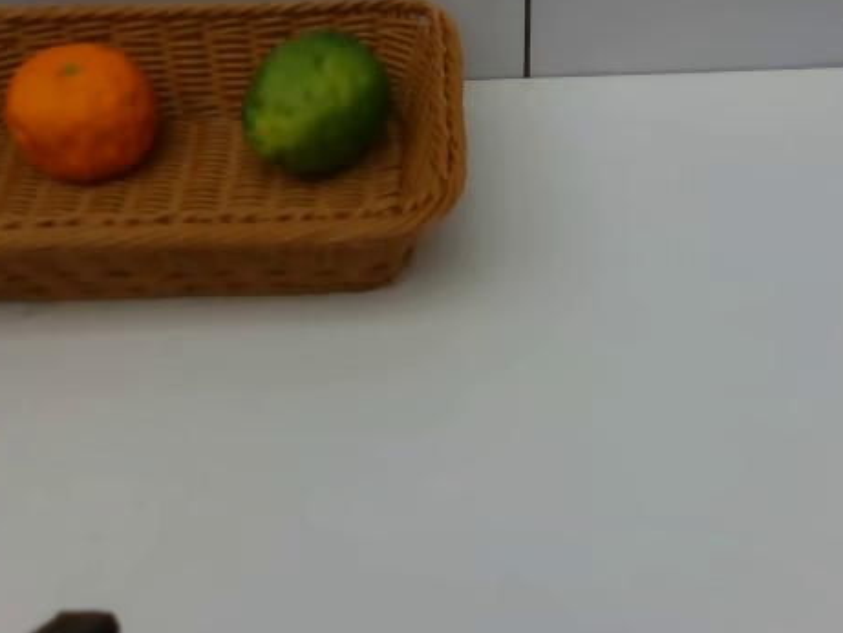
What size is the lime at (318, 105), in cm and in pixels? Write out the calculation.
Real size ≈ 7.9 cm
Edge pixels: (287, 167), (353, 37)
Size in the image = sqrt((353 - 287)^2 + (167 - 37)^2) = 146 px
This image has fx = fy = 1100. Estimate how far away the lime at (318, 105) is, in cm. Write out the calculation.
Distance from the camera = focal length * real size / size in the image = 1100 * 7.9 / 146 = 59.5 cm
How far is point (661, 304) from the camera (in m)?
0.546
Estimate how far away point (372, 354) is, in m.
0.525
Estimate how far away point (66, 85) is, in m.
0.564
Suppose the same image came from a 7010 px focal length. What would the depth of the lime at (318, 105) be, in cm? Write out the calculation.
Distance from the camera = focal length * real size / size in the image = 7010 * 7.9 / 146 = 379.3 cm
